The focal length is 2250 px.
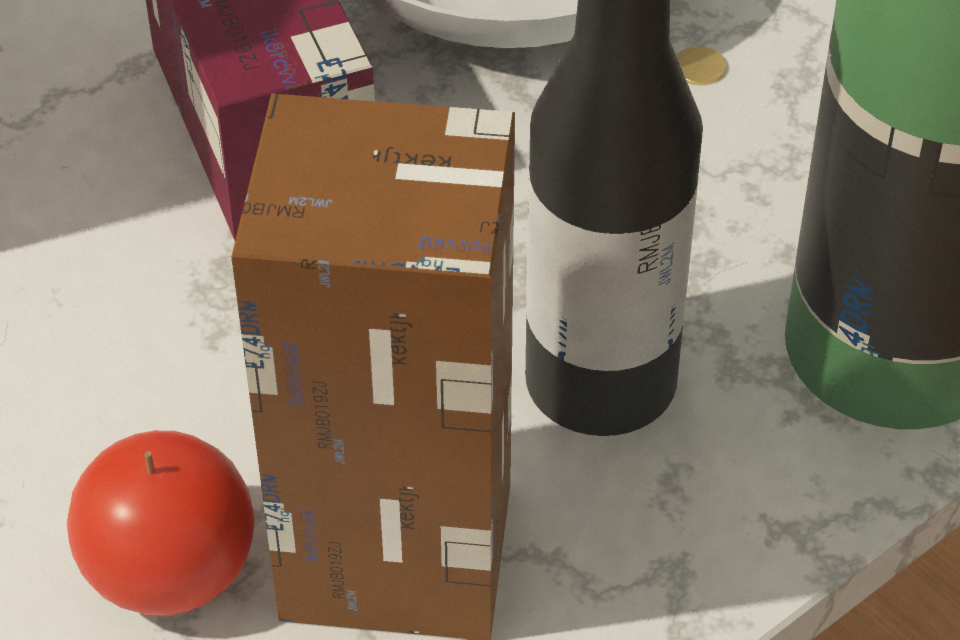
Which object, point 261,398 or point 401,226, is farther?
point 261,398

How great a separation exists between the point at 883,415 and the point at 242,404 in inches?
9.76

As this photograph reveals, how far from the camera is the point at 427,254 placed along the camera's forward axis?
66.2cm

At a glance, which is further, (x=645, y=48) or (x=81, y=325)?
(x=81, y=325)

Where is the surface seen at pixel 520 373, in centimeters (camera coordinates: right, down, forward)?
(1.6, 2.1, 88.7)

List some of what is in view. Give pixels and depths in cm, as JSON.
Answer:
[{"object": "coin", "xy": [701, 65], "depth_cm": 99.8}]

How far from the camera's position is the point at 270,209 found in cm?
67.3

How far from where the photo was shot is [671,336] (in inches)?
33.06

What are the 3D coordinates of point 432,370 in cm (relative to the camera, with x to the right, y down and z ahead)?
(-1.5, 1.6, 69.2)

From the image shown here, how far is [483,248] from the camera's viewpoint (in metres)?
0.663

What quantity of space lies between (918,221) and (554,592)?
0.187 meters

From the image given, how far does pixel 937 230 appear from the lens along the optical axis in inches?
30.82

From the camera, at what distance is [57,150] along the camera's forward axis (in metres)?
0.968

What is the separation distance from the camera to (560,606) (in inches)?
32.16

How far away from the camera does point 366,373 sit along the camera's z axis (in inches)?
27.44

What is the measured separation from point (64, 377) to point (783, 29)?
36.2 cm

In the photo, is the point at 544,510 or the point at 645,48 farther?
the point at 544,510

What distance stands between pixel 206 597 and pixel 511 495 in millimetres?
126
